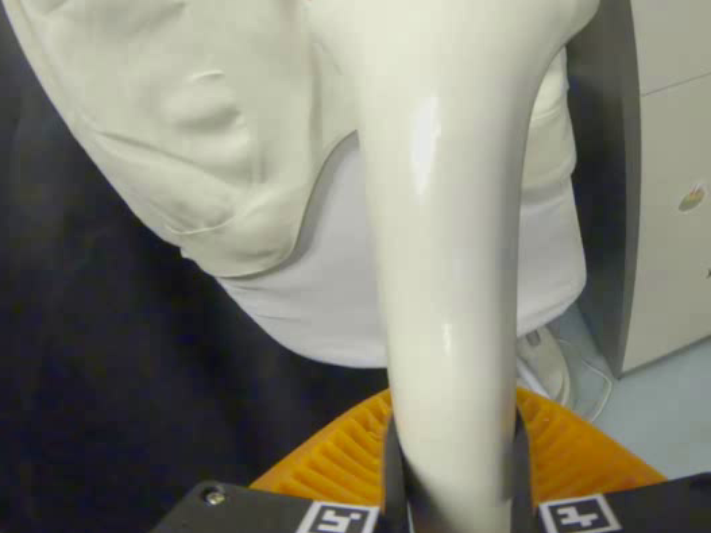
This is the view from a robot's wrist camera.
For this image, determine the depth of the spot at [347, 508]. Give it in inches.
3.1 inches
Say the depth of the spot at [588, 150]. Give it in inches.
13.6 inches
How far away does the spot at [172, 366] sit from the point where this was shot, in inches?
21.8 inches
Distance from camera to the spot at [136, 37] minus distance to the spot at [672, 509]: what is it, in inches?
7.3 inches
